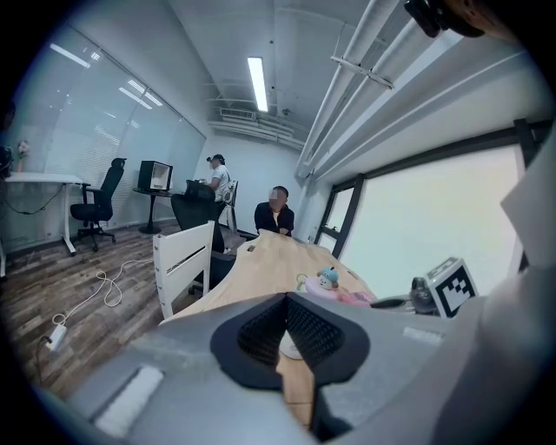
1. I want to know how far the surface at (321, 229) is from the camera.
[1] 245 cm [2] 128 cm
1
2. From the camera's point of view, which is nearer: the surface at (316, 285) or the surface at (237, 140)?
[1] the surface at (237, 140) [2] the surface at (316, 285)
2
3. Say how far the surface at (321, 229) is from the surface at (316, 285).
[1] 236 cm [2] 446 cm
1
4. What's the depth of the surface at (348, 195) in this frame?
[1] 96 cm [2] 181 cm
2
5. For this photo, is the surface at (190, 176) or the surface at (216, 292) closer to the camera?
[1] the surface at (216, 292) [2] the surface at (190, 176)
1
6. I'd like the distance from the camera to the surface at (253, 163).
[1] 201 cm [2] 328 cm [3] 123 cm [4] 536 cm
2
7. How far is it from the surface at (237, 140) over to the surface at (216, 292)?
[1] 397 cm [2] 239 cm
1
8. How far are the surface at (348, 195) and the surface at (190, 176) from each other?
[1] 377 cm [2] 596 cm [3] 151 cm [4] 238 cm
1
